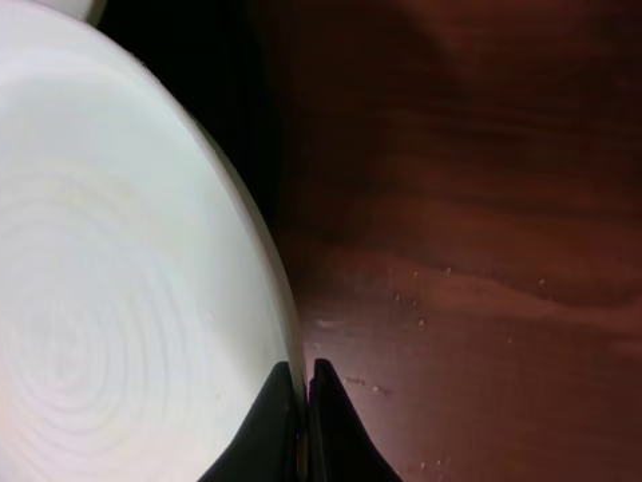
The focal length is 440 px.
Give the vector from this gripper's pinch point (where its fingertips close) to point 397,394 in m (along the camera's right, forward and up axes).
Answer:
(0.040, 0.103, -0.035)

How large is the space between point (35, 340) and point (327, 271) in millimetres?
116

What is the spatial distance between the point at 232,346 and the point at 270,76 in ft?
0.409

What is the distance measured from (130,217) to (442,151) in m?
0.127

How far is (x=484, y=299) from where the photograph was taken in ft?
0.623

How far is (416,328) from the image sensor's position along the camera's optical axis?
0.637ft

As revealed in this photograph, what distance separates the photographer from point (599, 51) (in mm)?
177

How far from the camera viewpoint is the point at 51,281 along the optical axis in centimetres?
13.9

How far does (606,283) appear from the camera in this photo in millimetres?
184

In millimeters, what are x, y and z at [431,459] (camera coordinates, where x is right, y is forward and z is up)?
(49, 198, -99)

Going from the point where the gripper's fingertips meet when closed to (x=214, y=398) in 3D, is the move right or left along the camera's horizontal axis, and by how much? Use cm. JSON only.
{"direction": "left", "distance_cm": 2.6}

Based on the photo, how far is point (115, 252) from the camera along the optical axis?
0.431 feet

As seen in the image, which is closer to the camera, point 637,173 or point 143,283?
point 143,283

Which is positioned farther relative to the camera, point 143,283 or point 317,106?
point 317,106

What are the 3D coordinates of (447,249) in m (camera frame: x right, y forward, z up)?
(0.054, 0.190, -0.004)

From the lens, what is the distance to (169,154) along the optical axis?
121 millimetres

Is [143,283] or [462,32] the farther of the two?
[462,32]

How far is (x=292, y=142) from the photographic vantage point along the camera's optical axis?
0.193 m

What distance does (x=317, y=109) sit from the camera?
0.191m

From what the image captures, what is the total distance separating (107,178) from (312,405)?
95 mm

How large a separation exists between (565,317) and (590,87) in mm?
94

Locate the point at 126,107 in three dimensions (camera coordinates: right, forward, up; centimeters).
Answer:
(-5.6, 12.1, 3.8)

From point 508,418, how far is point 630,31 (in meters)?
0.165

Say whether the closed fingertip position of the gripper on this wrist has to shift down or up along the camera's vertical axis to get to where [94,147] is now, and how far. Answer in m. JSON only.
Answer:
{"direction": "up", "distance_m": 0.063}

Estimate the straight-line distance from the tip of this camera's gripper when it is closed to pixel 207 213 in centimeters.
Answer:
5.6
